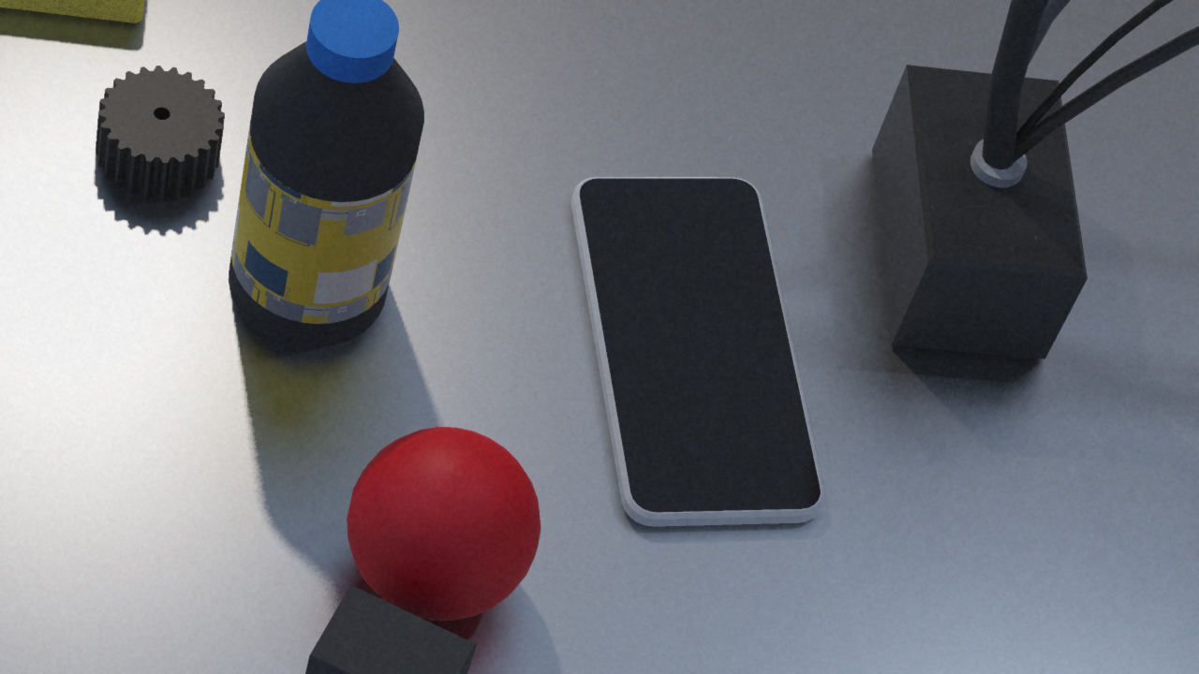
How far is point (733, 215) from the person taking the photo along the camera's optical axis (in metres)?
1.188

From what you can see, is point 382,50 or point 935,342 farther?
point 935,342

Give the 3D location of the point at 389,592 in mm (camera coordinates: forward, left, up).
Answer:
(1034, 71, -86)

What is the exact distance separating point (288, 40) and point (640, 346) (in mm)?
195

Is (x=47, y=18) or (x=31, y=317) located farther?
(x=47, y=18)

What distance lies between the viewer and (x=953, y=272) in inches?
44.71

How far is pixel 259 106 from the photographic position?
3.449ft

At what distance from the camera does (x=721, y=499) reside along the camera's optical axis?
1.109 m

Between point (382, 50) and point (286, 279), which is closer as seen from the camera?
point (382, 50)

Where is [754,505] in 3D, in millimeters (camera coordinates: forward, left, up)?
(1110, -56, -61)

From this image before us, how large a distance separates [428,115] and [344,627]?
0.879 ft

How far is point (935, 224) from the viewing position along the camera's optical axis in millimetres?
1140

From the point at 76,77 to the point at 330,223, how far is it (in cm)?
16.8

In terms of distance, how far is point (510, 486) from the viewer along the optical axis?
40.63 inches

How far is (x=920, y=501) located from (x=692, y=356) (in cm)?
10.1

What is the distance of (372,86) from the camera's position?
1033mm

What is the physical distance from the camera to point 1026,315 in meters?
1.159

